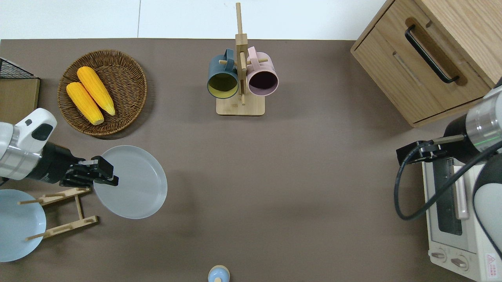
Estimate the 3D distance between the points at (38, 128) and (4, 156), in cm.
6.3
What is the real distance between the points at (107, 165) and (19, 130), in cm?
16.6
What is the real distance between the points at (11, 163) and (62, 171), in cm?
7.9
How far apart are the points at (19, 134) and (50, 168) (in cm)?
7.5
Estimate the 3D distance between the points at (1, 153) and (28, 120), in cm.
7.1
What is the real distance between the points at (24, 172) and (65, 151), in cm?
7.5
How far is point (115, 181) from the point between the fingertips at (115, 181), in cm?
1.8
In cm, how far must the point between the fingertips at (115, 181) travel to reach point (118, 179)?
1.9
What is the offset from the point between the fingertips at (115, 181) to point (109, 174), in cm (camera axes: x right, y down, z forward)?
0.0, -2.1, -2.8
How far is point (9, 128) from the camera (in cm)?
44.7
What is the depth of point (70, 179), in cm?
55.3
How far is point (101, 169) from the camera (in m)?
0.553
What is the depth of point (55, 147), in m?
0.509
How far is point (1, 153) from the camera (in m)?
0.431
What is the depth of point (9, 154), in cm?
43.7
